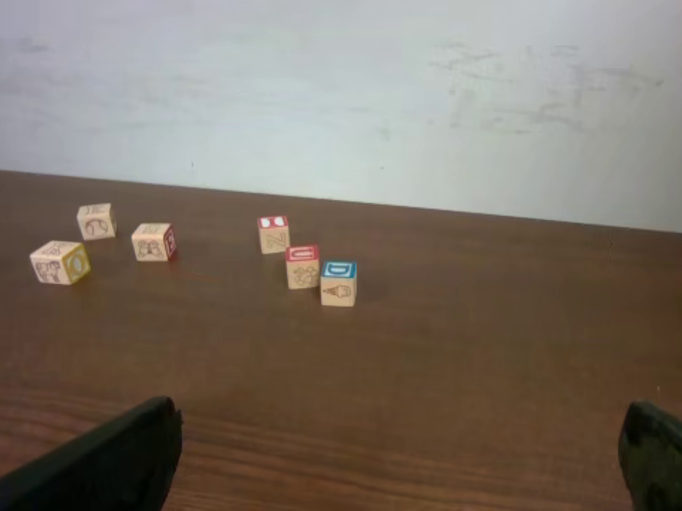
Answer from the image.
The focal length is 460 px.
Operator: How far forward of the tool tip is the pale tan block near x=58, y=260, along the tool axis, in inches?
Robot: 11.9 in.
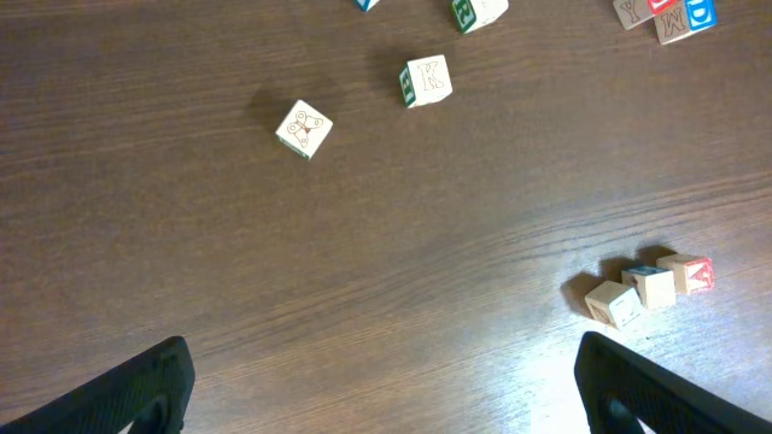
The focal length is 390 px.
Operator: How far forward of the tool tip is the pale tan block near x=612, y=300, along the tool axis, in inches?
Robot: 8.2 in.
